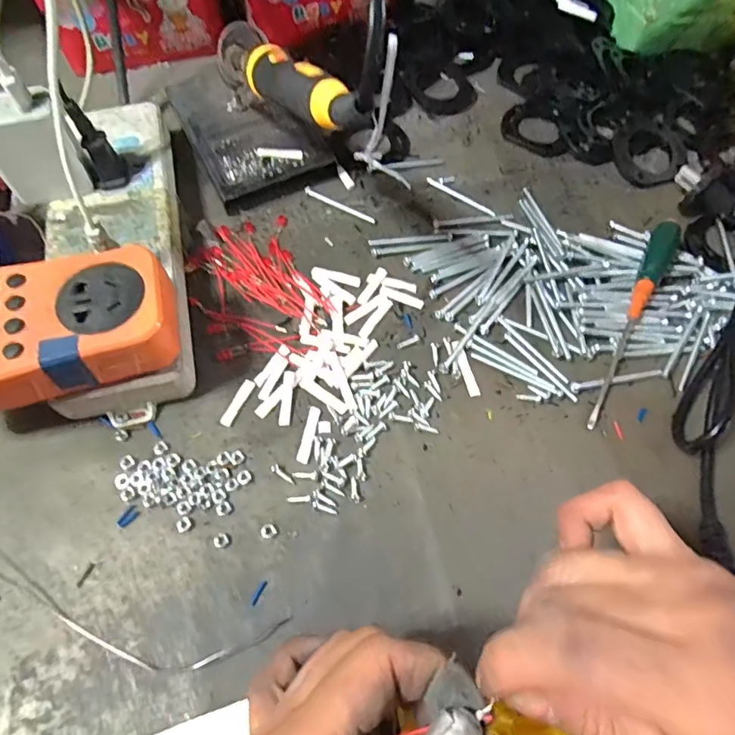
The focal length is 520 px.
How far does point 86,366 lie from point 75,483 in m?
0.072

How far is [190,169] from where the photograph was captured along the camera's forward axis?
14.90 inches

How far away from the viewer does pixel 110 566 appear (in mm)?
257

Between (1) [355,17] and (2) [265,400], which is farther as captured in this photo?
(1) [355,17]

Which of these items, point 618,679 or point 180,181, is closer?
point 618,679

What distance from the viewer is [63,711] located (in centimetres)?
22.9

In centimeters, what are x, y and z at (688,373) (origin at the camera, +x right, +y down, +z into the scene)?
(19.2, 0.3, 30.8)

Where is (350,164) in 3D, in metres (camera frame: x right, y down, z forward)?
(-0.013, -0.151, 0.384)

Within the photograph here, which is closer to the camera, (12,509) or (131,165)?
(12,509)

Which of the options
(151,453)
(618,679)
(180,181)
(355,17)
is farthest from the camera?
(355,17)

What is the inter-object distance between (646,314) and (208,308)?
0.905 ft

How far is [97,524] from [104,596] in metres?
0.036

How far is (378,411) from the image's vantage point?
0.294 m

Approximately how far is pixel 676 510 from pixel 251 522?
0.723 ft

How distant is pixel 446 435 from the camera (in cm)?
29.0

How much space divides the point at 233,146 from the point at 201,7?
0.461 feet

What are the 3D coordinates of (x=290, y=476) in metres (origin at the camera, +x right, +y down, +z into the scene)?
(-0.041, 0.058, 0.278)

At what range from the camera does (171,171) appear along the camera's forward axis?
363mm

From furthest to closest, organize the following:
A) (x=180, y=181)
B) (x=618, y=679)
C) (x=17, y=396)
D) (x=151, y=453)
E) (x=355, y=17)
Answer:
(x=355, y=17) > (x=180, y=181) > (x=151, y=453) > (x=17, y=396) > (x=618, y=679)

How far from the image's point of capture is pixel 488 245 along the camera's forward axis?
35.0cm

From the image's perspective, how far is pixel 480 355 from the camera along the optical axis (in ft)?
1.030

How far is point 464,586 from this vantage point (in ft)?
0.833

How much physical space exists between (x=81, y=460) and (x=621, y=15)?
1.747 feet
